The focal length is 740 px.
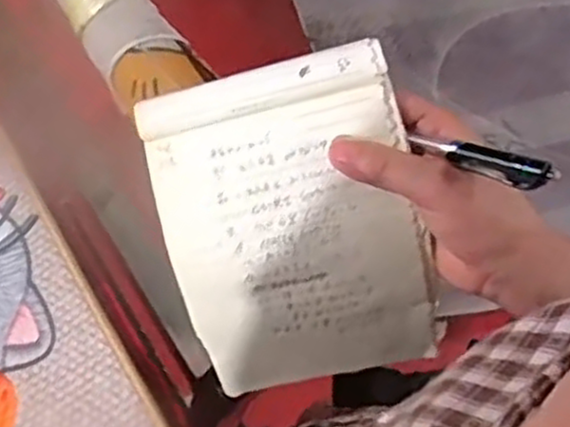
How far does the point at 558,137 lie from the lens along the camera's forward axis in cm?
149.2

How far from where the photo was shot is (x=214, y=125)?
1.368 feet

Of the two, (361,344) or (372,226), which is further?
(361,344)

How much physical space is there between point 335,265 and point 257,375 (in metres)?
0.100

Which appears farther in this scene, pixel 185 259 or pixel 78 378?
pixel 78 378

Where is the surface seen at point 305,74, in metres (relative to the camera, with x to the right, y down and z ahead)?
(0.011, -0.077, 0.408)

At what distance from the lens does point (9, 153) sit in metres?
0.611

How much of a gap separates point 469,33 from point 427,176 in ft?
4.098

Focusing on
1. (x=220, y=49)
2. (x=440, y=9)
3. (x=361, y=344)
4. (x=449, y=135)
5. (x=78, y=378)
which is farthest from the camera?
(x=220, y=49)

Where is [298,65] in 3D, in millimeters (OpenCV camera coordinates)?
(7, -81, 407)

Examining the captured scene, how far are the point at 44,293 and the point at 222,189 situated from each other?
223mm

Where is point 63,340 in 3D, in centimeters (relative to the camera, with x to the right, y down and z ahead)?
(-16.7, 9.6, 54.8)

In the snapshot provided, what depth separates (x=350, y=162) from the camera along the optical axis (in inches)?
16.01

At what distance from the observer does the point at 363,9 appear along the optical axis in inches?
61.81

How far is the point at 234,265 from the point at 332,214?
0.063 meters

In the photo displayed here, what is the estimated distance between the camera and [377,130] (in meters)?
0.418

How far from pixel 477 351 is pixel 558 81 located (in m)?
1.332

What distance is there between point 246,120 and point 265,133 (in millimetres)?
13

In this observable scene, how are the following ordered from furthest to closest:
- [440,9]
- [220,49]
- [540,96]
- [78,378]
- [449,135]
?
[220,49]
[440,9]
[540,96]
[78,378]
[449,135]

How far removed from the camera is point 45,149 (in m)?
0.825

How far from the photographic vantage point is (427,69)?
4.953ft

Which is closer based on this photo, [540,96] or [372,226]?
[372,226]

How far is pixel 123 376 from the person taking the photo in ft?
1.741
